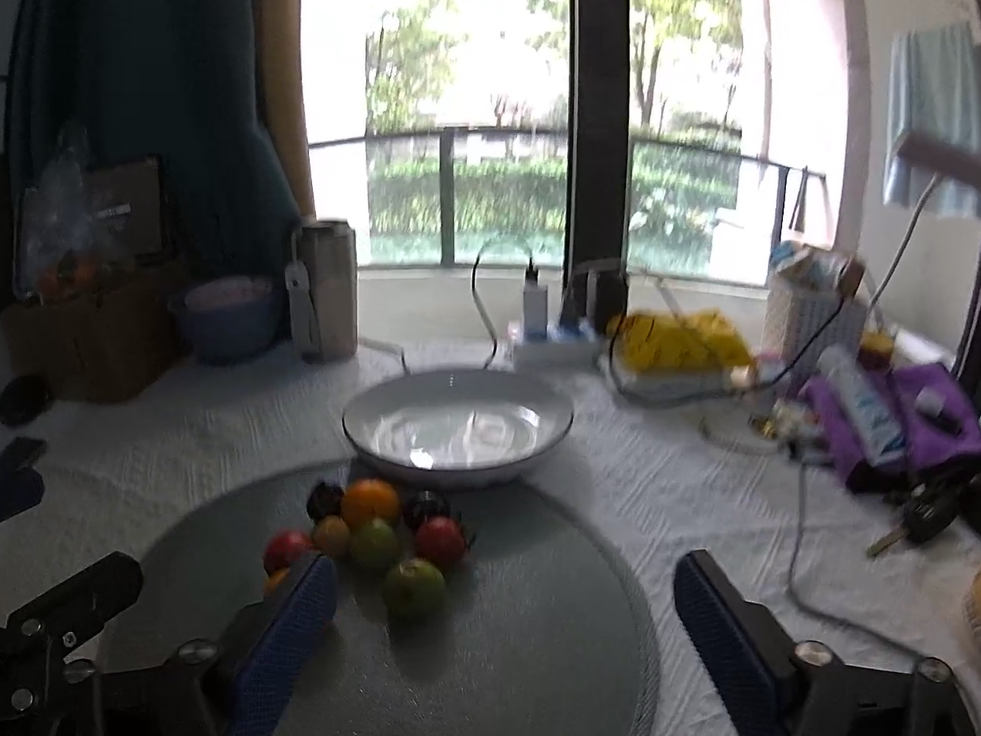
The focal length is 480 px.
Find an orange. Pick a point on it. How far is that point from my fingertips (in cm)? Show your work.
Where the fingertips would meet: pixel (507, 553), depth ≈ 12.9 cm
Orange: pixel (371, 497), depth ≈ 26.8 cm
Forward = object depth - fingertip depth = 26.8 - 12.9 = 13.9 cm
Right of the fingertips ≈ -7.8 cm
Down from the fingertips ≈ 0.7 cm
Straight-line distance = √(forward² + right² + down²) = √(13.9² + (-7.8)² + 0.7²) = 16.0 cm
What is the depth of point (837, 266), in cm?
40.0
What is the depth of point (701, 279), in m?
1.980
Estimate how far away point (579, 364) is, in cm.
50.9
